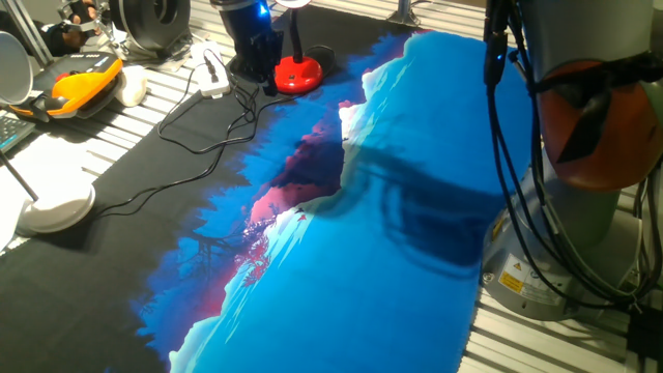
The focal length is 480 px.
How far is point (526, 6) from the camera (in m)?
0.497
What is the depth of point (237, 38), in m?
0.734
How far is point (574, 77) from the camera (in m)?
0.478
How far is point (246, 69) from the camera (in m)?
0.751
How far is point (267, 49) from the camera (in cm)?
78.2
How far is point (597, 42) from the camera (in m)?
0.458
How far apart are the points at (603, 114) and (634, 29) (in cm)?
8.1
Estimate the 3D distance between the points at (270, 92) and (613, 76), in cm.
53.0
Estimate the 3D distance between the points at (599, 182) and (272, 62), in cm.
53.0
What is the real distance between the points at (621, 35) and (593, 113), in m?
0.075
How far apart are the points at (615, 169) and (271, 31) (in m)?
0.546
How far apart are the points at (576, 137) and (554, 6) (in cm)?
13.3
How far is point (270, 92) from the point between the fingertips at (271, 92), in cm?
1.6
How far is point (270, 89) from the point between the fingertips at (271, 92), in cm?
2.1
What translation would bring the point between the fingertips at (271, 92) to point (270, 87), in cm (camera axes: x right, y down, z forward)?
0.1, -0.4, -2.5
